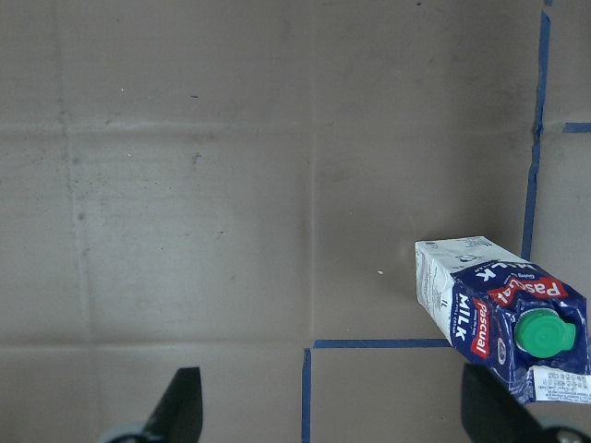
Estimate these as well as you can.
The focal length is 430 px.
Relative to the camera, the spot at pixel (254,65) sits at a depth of 43 cm.
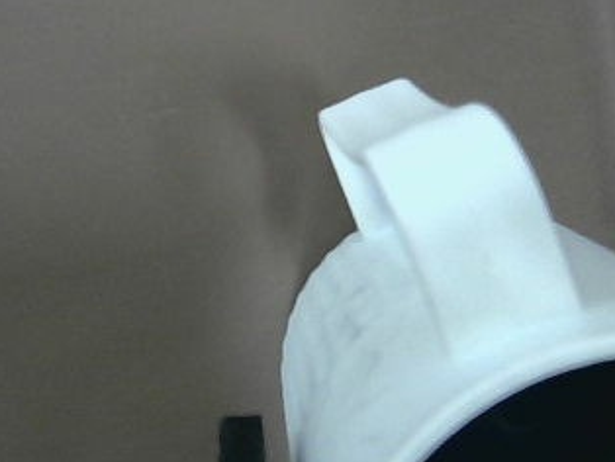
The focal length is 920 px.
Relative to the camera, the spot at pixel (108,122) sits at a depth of 19 cm.
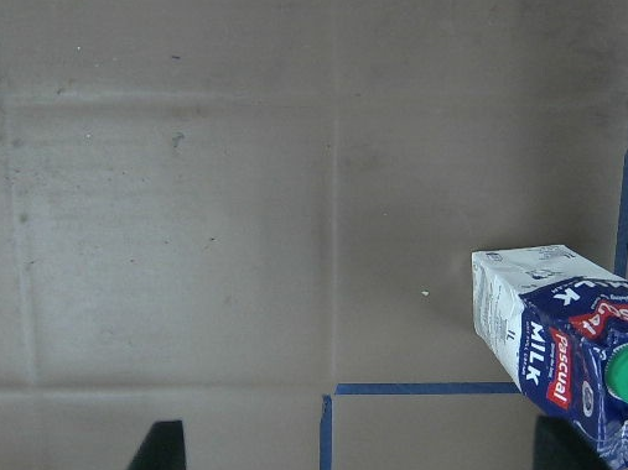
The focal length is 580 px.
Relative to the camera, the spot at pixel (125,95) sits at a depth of 44 cm.
